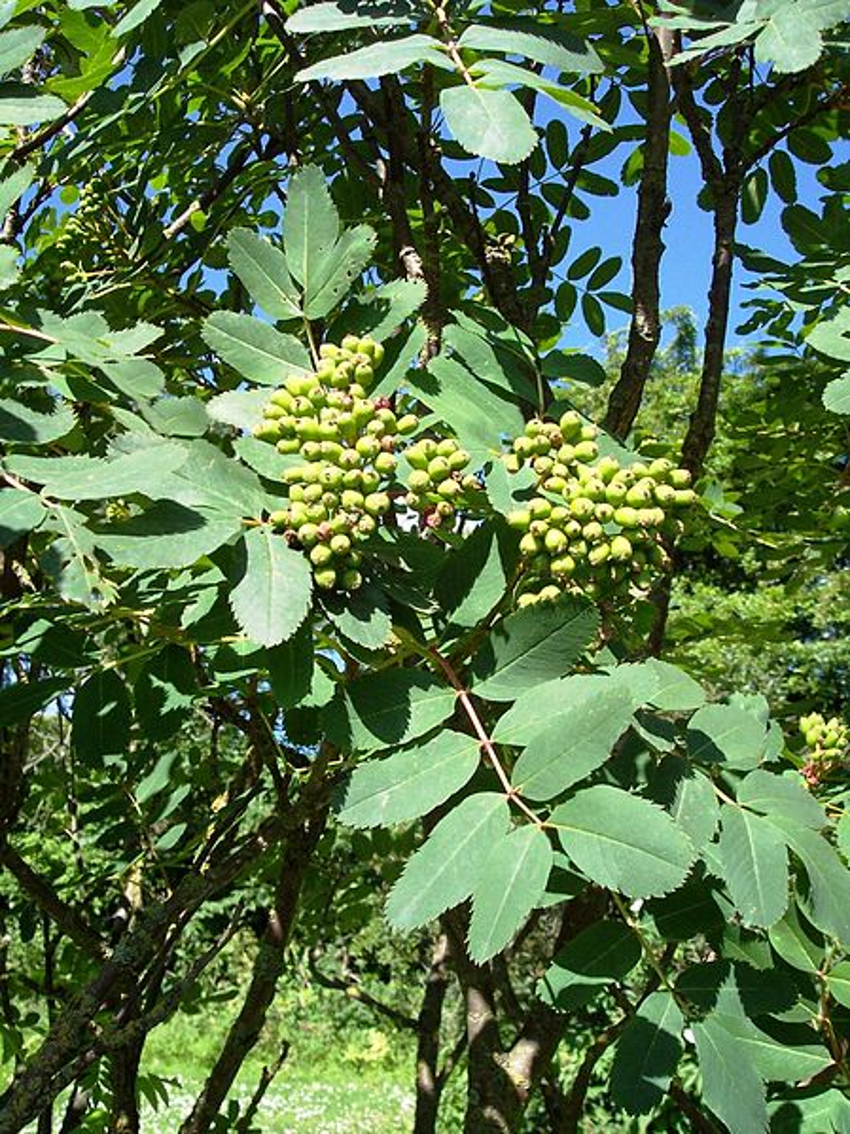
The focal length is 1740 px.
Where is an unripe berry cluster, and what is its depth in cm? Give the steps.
Pixel: (336, 459)
Edge pixels: (330, 589), (343, 339)
Size in pixels = √((343 - 330)² + (589 - 339)²) = 250 px
Physical size ≈ 9.2 cm
Depth = focal length · physical size / size in pixels = 1740 · 9.2 / 250 = 64.0 cm
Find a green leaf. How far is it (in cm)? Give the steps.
Pixel: (101, 474)
Edge pixels: (14, 472), (184, 460)
Size in pixels = √((184 - 14)² + (472 - 460)²) = 170 px
Physical size ≈ 6.2 cm
Depth = focal length · physical size / size in pixels = 1740 · 6.2 / 170 = 63.5 cm
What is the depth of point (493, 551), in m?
0.678
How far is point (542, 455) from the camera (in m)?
0.674
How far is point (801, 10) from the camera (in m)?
0.683
